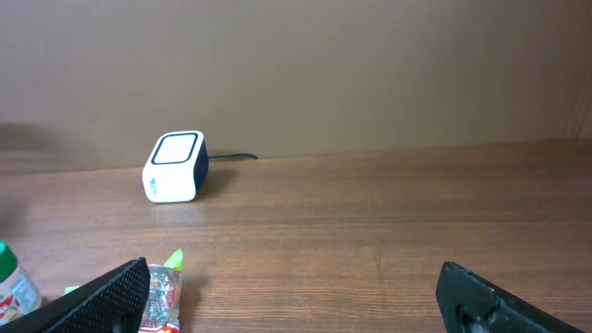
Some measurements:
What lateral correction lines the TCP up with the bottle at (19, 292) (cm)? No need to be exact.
Should be 28 cm left.
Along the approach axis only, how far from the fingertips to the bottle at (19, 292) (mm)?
146 mm or so.
